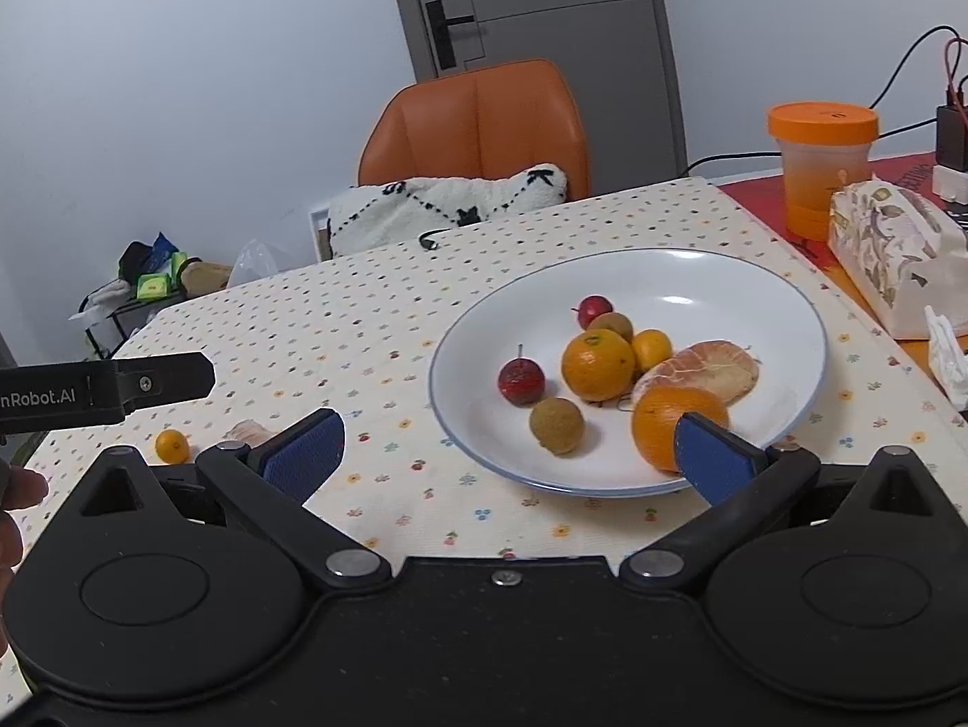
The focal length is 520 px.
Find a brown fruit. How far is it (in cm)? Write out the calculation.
Position in the image: (554, 418)
Edges: (541, 401), (575, 448)
Size in the image = sqrt((575 - 541)^2 + (448 - 401)^2) = 58 px
Actual size ≈ 2.7 cm
Distance from the camera = focal length * actual size / size in the image = 520 * 2.7 / 58 = 24.2 cm
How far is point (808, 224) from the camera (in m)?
0.38
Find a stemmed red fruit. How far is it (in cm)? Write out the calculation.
Position in the image: (520, 381)
Edges: (503, 396), (538, 364)
Size in the image = sqrt((538 - 503)^2 + (396 - 364)^2) = 47 px
Actual size ≈ 2.5 cm
Distance from the camera = focal length * actual size / size in the image = 520 * 2.5 / 47 = 27.7 cm
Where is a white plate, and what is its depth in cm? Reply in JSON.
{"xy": [697, 296], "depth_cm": 31.0}
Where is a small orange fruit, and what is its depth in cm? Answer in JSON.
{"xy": [170, 443], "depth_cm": 28.3}
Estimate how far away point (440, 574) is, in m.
0.06
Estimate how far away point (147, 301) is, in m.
1.61
